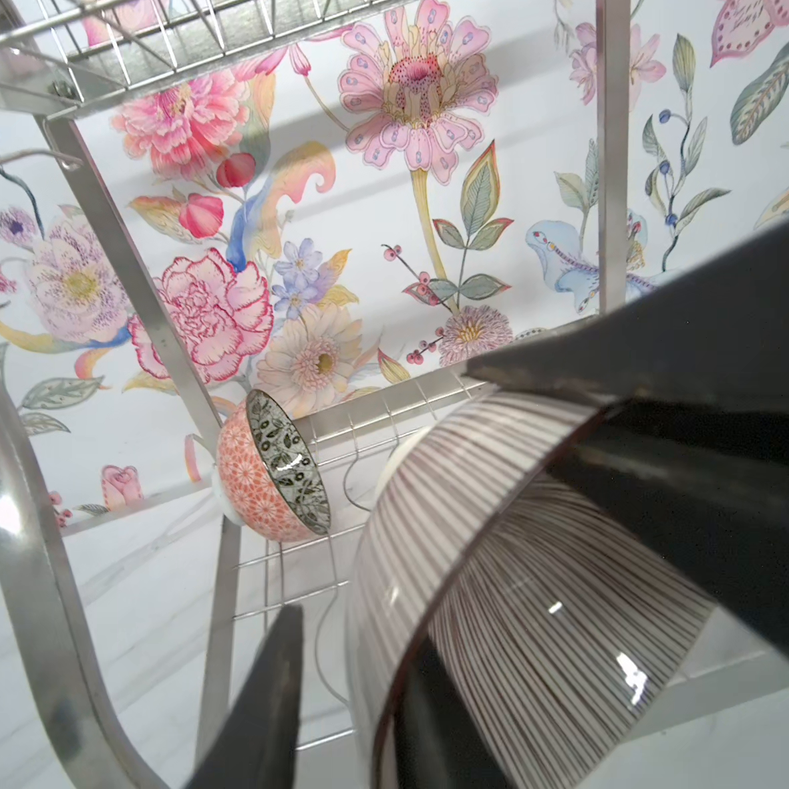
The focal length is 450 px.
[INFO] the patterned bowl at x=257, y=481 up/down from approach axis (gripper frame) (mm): 99 down
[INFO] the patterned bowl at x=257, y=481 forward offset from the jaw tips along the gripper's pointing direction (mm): 170
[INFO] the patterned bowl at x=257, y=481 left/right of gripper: left
